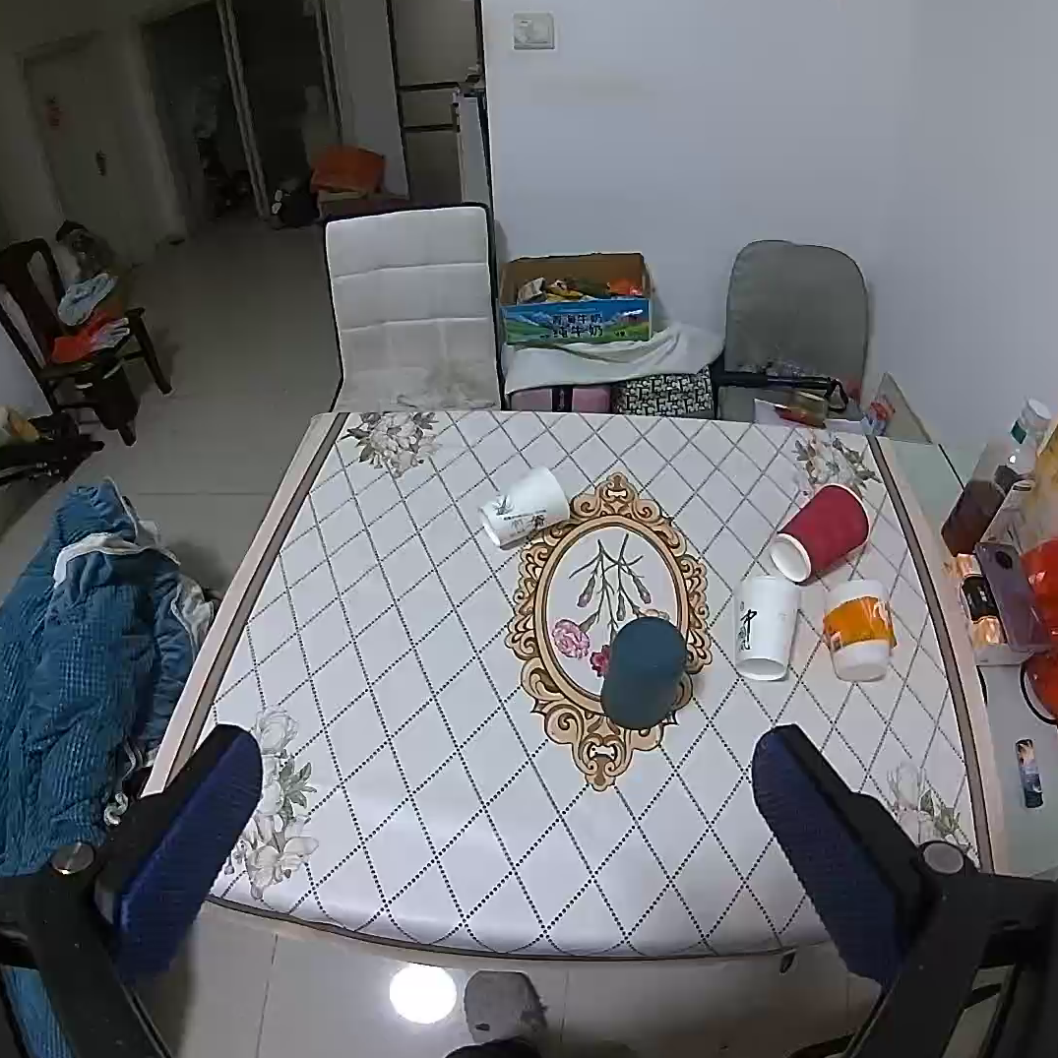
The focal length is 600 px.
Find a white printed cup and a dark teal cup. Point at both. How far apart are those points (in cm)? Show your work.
White printed cup: at (527, 506), depth: about 67.1 cm
Dark teal cup: at (646, 670), depth: about 48.3 cm
Offset across the image: about 17.5 cm
Depth offset = 67.1 - 48.3 = 18.8 cm
Distance = sqrt(offset across the image^2 + depth offset^2) = sqrt(17.5^2 + 18.8^2) = 25.7 cm
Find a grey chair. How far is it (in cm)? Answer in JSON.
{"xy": [793, 319], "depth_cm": 132.6}
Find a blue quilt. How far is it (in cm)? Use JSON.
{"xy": [28, 670], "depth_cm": 90.3}
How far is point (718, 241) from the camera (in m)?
1.29
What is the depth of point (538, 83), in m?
1.05
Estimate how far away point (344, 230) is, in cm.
127.6
